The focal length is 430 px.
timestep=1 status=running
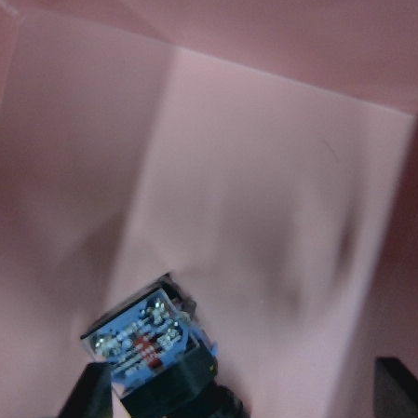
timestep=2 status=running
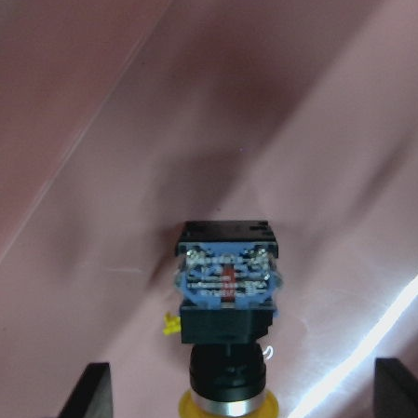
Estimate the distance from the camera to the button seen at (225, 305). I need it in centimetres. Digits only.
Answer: 14.7
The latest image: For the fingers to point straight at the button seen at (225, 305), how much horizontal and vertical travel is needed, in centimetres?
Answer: left: 0.6, then up: 2.8
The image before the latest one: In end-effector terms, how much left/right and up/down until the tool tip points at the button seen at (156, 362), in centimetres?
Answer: left: 2.9, then up: 1.0
